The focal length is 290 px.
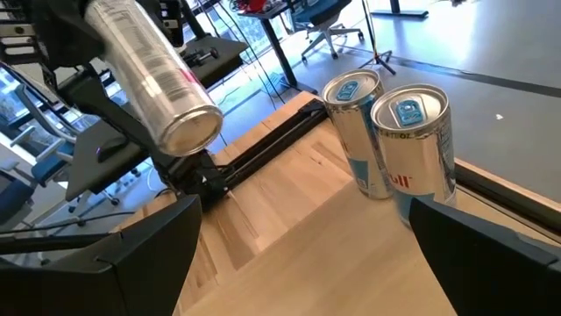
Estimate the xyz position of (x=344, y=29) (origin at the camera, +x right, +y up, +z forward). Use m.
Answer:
(0.632, 1.379, 3.038)

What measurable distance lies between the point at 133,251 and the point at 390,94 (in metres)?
0.205

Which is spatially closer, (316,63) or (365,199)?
(365,199)

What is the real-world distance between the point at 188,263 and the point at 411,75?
2.453 m

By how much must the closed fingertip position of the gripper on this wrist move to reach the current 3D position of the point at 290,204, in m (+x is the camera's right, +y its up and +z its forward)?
(-0.001, -0.074, 0.462)

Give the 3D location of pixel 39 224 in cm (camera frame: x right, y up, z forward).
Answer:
(-241.1, -65.0, 274.5)

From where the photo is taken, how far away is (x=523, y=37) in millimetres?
1971

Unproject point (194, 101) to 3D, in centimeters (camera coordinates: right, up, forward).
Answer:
(-7.2, 4.4, 22.1)

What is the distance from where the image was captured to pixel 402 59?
2.441 metres

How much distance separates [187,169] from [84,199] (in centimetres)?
292.0

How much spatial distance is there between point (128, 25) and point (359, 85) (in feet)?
0.688

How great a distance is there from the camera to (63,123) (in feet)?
8.537

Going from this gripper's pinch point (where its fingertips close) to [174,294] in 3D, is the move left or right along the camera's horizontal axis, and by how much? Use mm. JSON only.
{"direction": "left", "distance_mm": 44}

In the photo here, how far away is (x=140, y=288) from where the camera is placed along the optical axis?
68 millimetres

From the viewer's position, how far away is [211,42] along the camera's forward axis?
3.902ft

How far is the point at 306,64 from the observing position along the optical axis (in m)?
3.130

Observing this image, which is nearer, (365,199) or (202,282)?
(365,199)

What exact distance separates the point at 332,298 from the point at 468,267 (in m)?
0.211

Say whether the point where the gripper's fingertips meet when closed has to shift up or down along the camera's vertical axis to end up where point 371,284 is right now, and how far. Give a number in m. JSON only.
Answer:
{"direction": "down", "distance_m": 0.097}

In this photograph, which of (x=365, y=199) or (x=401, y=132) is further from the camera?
(x=365, y=199)

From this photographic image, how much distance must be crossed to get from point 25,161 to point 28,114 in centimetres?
50.8

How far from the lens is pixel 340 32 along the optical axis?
3058 millimetres

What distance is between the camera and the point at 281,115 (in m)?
0.815

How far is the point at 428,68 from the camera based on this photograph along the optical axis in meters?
2.187

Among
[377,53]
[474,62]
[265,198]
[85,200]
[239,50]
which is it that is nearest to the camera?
[265,198]

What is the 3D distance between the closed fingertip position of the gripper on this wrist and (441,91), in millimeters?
149

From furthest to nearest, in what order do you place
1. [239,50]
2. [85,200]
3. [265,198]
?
[85,200] → [239,50] → [265,198]
